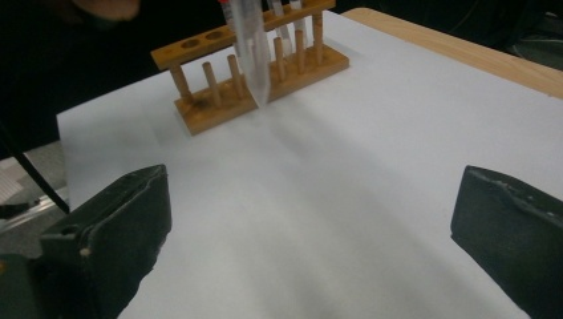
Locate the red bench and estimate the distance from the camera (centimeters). No red bench in view, so I can't say.
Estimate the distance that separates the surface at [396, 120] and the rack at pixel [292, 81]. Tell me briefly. Roughly 14.0 cm.
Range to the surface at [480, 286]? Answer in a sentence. I'd estimate 20.0 cm.
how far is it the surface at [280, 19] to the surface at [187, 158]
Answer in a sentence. I get 20.0 cm.
